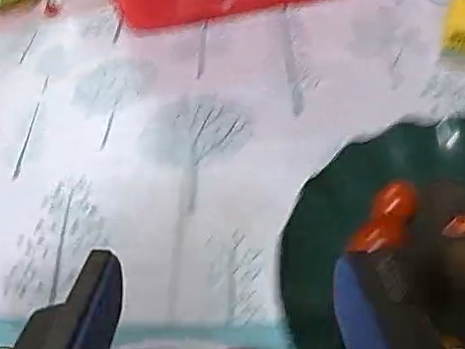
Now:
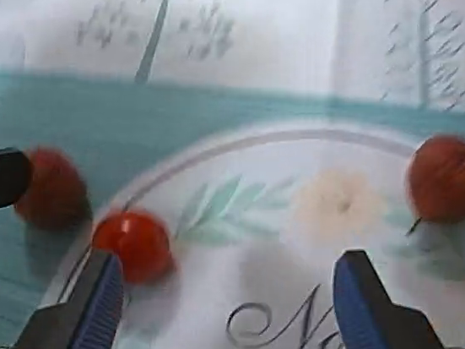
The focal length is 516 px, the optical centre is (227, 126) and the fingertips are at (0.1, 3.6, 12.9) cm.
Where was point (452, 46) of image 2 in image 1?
[252, 273]
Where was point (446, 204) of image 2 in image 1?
out of view
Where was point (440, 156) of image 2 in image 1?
out of view
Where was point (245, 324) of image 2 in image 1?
out of view
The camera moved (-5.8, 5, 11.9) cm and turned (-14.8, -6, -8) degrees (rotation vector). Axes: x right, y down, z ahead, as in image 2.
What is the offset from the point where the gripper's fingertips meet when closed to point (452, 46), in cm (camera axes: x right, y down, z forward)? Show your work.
Same point in image 1: (252, 273)
Lens distortion: too large to triangulate
Depth ~ 21.5 cm
Right of the camera ~ 10.1 cm
Down from the camera ~ -3.6 cm
From the fingertips = (right, down, depth) - fingertips = (10.1, -3.6, 21.5) - (0.1, 3.6, 12.9) = (10.0, -7.2, 8.6) cm
Between the fingers? no
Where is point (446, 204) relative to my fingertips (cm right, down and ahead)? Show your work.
Same point in image 1: out of view, so can't triangulate
Depth ~ 16.0 cm
Right of the camera ~ 7.3 cm
Down from the camera ~ 2.6 cm
From the fingertips = (right, down, depth) - fingertips = (7.3, 2.6, 16.0) - (0.1, 3.6, 12.9) = (7.2, -1.0, 3.1) cm
Between the fingers? no
